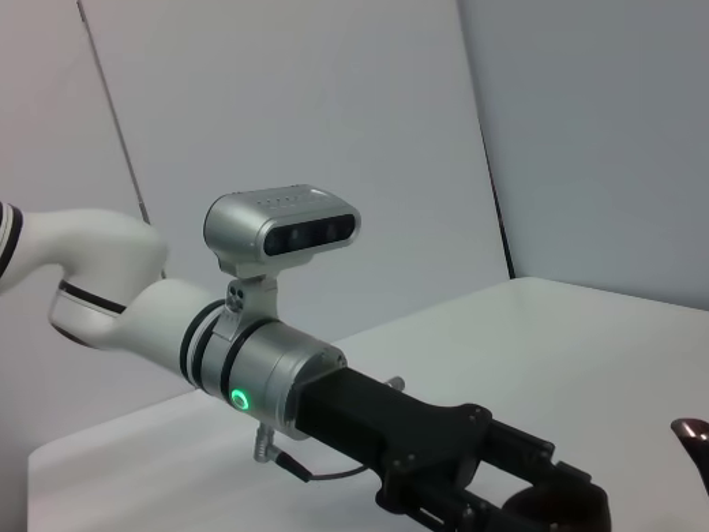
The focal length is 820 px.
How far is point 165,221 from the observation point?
0.867m

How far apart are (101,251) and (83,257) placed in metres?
0.012

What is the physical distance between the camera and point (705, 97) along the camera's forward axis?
2.313ft

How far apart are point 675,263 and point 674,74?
18.2 cm

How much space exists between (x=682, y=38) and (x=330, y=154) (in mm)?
384

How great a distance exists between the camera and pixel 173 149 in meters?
0.862

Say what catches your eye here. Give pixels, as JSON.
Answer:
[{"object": "teacup", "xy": [556, 524]}]

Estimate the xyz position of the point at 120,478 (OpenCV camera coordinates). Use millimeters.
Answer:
(-199, 181, 711)

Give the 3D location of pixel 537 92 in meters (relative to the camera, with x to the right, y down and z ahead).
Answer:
(0.200, -0.189, 0.899)

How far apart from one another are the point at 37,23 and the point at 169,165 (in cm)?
17.8

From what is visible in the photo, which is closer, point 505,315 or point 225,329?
point 225,329

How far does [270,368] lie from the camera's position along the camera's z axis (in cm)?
47.9

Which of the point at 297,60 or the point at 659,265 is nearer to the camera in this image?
the point at 659,265

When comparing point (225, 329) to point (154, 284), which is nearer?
point (225, 329)

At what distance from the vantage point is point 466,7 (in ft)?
3.170

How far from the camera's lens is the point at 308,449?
67.2cm

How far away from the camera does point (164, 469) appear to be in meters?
0.705

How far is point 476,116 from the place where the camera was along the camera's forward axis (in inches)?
39.29
